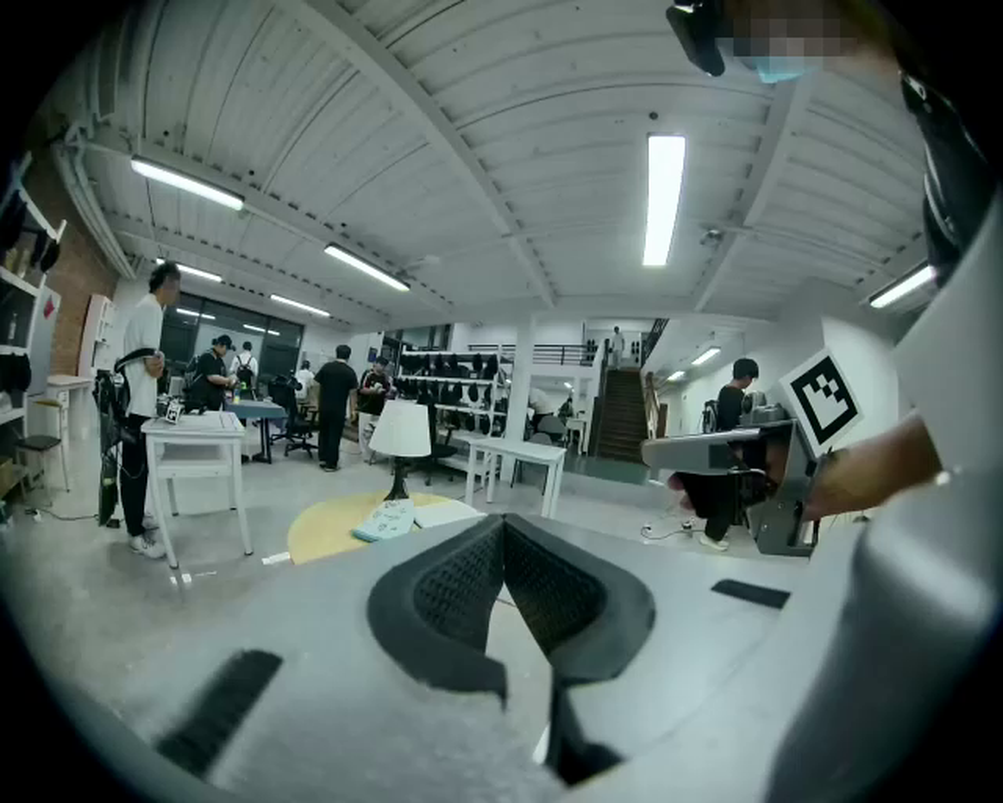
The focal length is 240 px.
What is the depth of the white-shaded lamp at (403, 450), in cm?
79.4
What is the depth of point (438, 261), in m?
2.448
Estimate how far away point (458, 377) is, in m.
3.623
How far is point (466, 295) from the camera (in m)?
3.920
